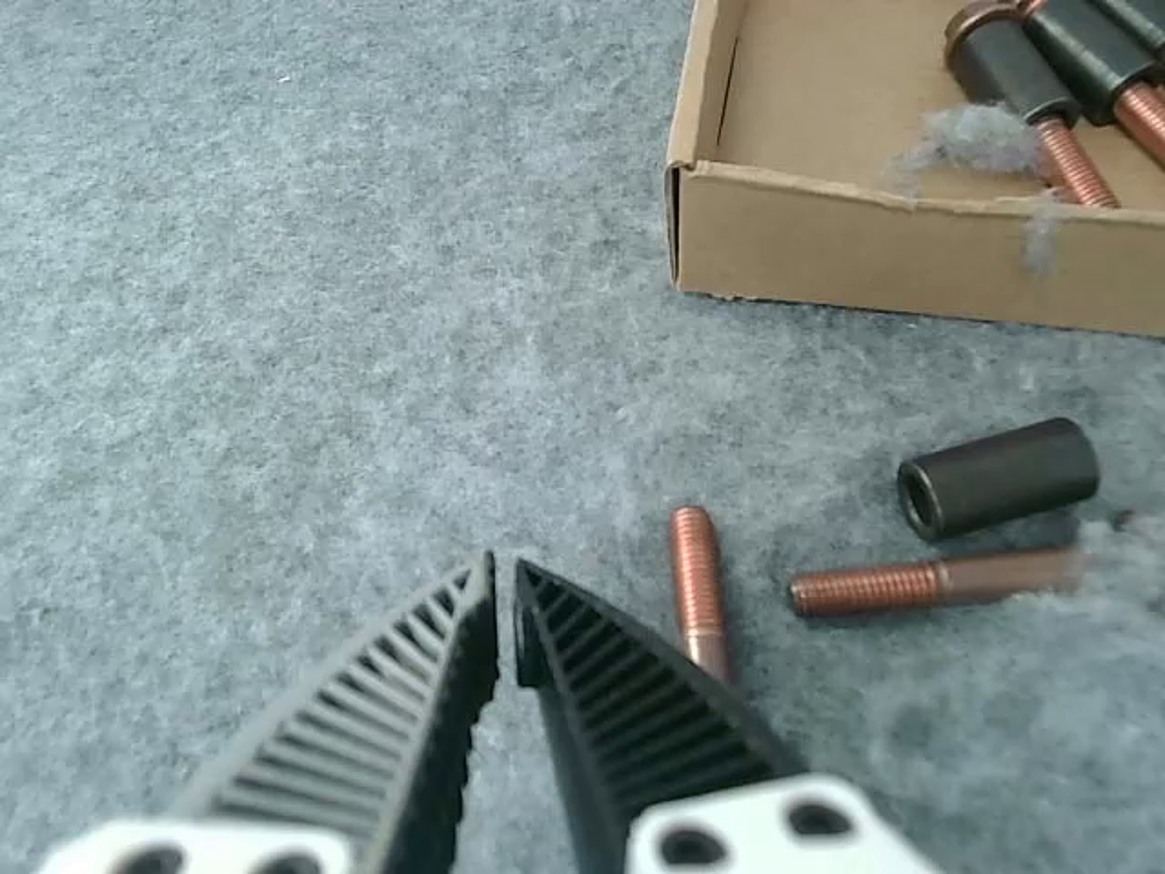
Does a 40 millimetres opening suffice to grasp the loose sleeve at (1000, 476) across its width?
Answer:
Yes.
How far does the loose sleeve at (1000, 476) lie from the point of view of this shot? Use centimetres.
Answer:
15.7
